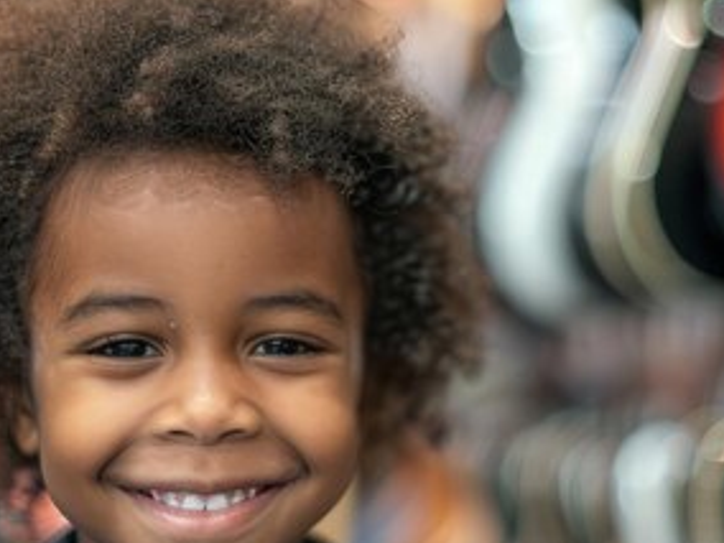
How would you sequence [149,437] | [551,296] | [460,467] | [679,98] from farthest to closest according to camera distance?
[460,467] → [551,296] → [679,98] → [149,437]

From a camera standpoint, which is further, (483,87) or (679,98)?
(483,87)

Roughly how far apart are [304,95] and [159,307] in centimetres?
18

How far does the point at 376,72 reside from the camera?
1.39m

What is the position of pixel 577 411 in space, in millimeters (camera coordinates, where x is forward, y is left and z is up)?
(3525, -402, -261)

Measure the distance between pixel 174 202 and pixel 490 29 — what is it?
1.82 metres

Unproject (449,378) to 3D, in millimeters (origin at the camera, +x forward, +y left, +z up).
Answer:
(1593, -74, -90)

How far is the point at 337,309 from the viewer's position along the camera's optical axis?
1.30m

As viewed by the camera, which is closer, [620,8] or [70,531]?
[70,531]

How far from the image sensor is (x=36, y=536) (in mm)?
1666

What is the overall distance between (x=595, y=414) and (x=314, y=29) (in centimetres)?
207

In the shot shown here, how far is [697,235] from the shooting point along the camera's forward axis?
2230mm

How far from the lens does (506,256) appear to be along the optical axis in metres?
2.67

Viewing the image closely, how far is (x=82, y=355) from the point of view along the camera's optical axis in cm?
126

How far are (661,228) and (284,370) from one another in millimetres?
1062

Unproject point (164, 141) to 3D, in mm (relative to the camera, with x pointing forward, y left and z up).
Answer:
(1274, 131, 86)

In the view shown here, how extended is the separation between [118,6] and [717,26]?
1.09 meters

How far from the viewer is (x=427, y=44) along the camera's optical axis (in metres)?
3.73

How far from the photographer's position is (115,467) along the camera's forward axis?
1.25 metres

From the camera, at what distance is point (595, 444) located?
2.89 m

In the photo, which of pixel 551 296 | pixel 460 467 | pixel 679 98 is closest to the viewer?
pixel 679 98

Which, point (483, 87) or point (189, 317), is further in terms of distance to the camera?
point (483, 87)

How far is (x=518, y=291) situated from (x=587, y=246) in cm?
26
